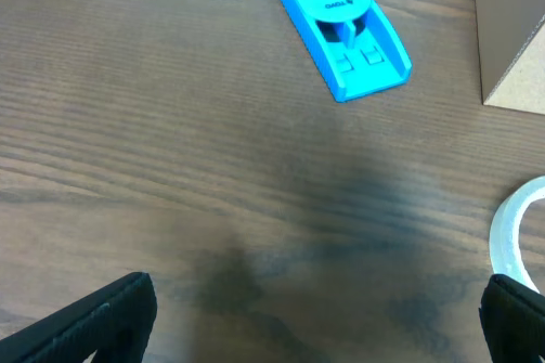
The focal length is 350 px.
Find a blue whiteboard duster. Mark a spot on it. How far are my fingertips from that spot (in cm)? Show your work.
Where the fingertips would meet: pixel (312, 293), depth ≈ 9.5 cm
Blue whiteboard duster: pixel (350, 38), depth ≈ 23.3 cm
Ahead = object depth - fingertip depth = 23.3 - 9.5 = 13.8 cm
Right of the fingertips ≈ 2.4 cm
Down from the fingertips ≈ -12.0 cm
Total distance = √(ahead² + right² + down²) = √(13.8² + 2.4² + (-12.0)²) = 18.4 cm
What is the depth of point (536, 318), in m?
0.074
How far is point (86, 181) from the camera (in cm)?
19.1
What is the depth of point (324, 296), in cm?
16.9
